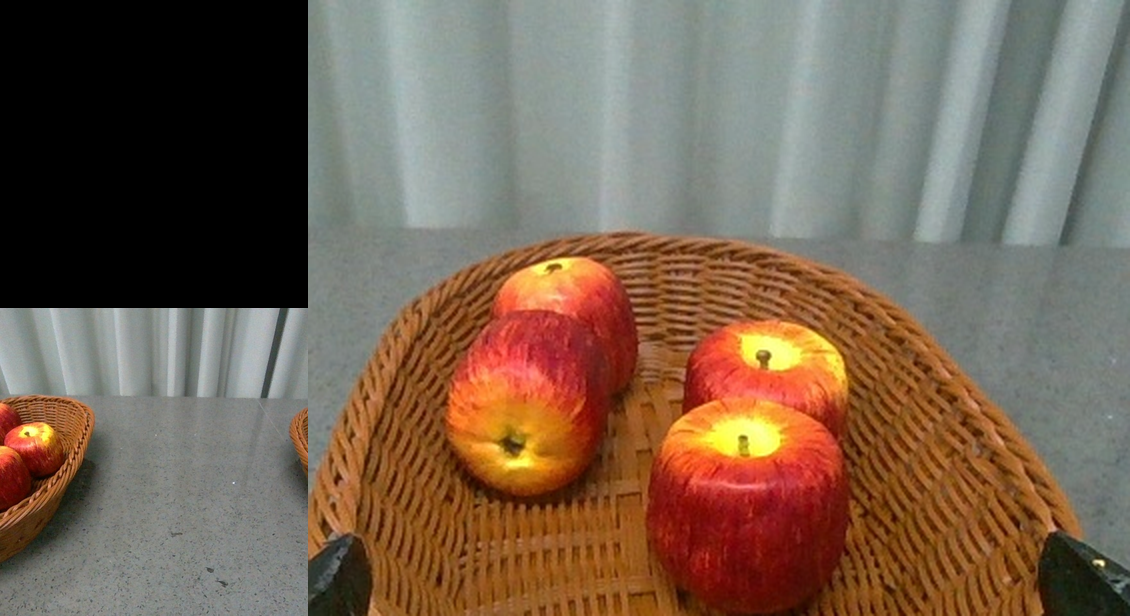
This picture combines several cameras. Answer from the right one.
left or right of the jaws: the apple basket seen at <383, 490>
left
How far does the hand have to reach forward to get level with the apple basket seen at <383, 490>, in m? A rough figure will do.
approximately 0.14 metres
